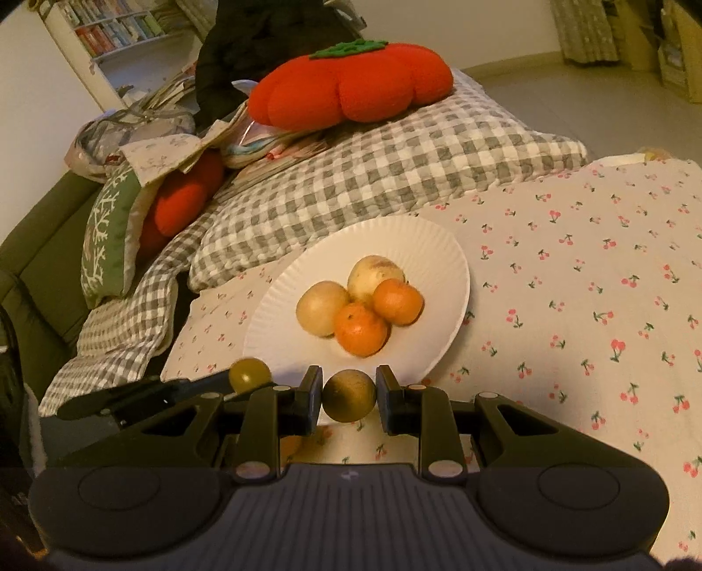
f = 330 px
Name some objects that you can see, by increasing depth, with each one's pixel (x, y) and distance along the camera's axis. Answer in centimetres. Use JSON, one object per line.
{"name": "green round fruit", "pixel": [349, 395], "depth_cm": 12.4}
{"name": "green round fruit", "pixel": [246, 374], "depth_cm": 19.8}
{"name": "white paper plate", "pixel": [431, 258], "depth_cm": 26.5}
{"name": "pale yellow fruit", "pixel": [370, 271], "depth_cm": 26.7}
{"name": "pale yellow fruit", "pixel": [316, 310], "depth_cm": 27.2}
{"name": "checkered cushion", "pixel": [451, 147], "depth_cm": 34.0}
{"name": "red tomato cushion", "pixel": [305, 93], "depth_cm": 41.0}
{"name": "green pillow", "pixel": [119, 211], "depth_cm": 49.7}
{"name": "red tomato cushion", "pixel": [181, 197], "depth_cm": 58.6}
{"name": "plastic bag", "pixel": [249, 141], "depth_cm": 59.9}
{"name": "plastic bag", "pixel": [94, 154], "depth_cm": 73.2}

